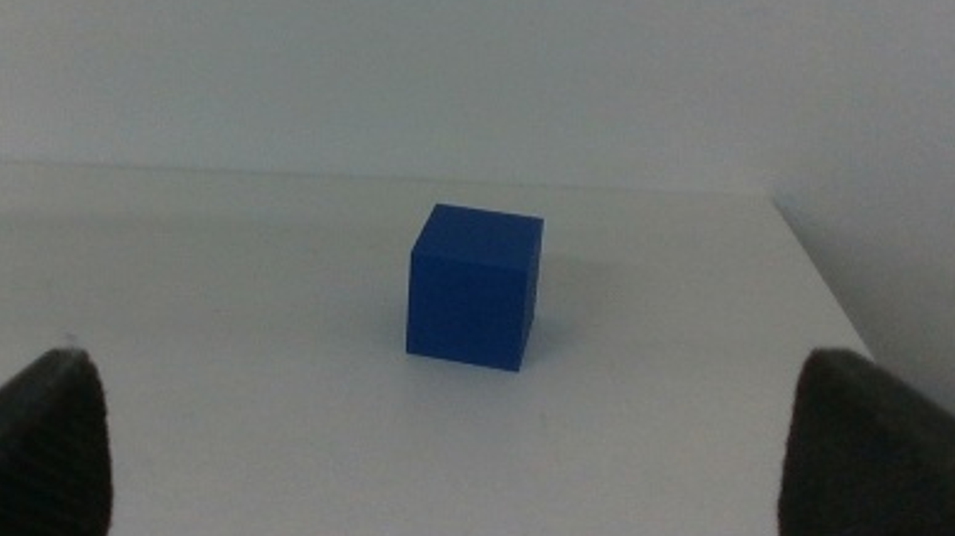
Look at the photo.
> Need to know: does aligning with the blue cube at pixel [478, 247] require a leftward move of the jaws? True or false?
False
> What's the approach distance from the fingertips to the blue cube at pixel [478, 247]?
The blue cube at pixel [478, 247]: 0.325m.
